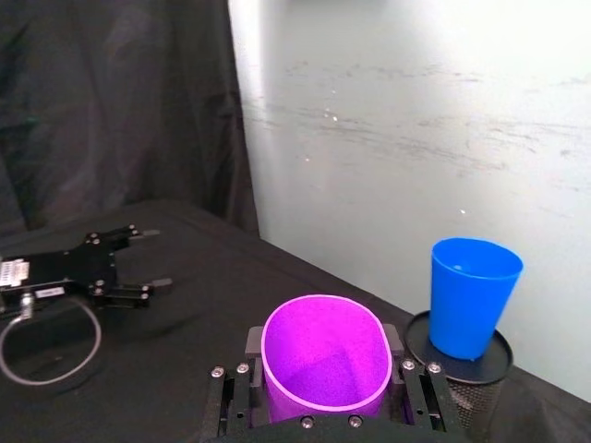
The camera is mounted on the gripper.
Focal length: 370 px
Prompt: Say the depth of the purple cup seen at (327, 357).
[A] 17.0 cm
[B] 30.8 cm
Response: A

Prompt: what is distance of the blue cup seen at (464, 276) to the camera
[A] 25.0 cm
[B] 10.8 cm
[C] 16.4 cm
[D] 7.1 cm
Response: A

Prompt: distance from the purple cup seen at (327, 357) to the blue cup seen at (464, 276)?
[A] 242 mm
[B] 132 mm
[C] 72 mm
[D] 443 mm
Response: B

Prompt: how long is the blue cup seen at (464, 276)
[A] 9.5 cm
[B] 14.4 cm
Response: A

